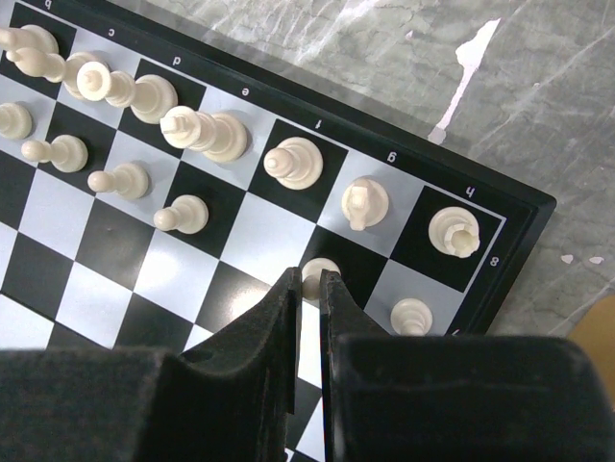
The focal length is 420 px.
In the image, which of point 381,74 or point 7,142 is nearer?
point 381,74

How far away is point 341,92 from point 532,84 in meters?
0.075

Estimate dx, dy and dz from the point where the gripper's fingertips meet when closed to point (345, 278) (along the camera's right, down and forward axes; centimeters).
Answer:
(1.3, 0.1, 1.8)

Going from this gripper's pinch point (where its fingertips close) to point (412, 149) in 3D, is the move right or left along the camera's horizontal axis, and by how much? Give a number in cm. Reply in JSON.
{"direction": "right", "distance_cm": 3.7}

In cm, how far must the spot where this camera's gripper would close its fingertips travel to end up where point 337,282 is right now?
2.5

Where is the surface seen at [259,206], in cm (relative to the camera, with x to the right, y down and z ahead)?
(-1.9, -1.0, 17.1)

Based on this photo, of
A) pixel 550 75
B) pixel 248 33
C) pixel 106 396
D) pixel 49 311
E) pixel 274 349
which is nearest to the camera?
pixel 106 396

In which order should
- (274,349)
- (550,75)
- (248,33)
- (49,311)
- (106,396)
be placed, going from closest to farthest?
(106,396), (274,349), (550,75), (248,33), (49,311)

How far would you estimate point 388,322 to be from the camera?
16.6 cm

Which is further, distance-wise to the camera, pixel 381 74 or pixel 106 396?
pixel 381 74

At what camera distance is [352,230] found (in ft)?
0.535

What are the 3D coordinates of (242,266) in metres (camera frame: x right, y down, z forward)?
(-0.027, 0.015, 0.176)

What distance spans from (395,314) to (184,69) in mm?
129

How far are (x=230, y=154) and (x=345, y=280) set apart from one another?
6.7 centimetres

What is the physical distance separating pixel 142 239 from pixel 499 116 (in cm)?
15.7

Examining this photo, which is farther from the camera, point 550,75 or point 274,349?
point 550,75

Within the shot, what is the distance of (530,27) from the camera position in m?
0.155

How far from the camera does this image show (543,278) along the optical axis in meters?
0.166

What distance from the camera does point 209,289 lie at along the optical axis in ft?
0.592

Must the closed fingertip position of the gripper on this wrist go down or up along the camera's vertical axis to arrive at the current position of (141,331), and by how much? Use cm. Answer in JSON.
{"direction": "down", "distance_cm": 2.7}

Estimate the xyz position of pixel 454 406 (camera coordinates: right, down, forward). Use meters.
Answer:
(0.011, 0.013, 0.030)

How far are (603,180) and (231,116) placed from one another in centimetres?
14.8

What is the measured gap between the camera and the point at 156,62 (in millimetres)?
172

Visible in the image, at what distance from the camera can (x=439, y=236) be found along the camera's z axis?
0.150 meters

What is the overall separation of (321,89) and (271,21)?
36mm

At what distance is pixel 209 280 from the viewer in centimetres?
18.0

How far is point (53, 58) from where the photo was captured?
156 millimetres
